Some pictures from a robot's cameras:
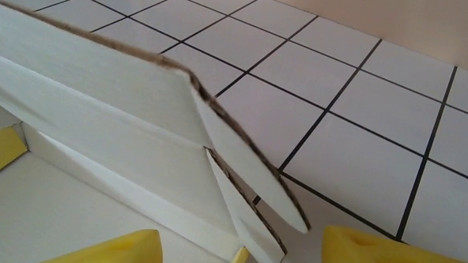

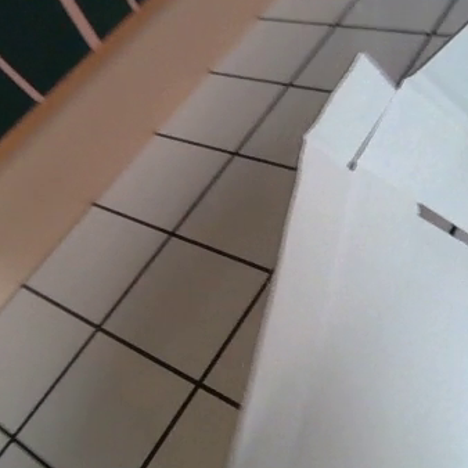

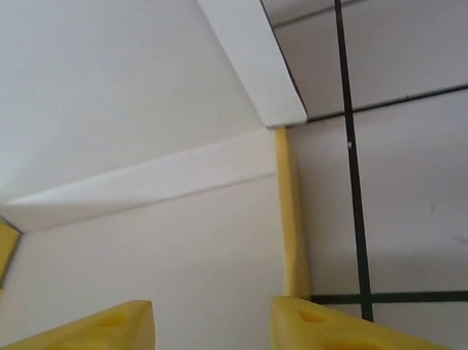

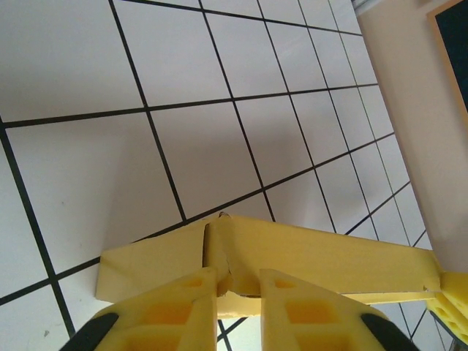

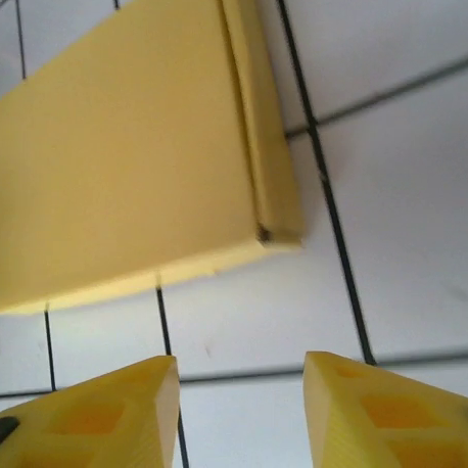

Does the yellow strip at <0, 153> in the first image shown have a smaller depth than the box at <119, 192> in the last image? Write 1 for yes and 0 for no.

0

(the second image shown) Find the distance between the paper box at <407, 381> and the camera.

Roughly 195 millimetres.

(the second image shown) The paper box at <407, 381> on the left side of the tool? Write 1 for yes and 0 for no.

0

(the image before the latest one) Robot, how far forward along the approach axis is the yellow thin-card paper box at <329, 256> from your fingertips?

Roughly 34 millimetres.

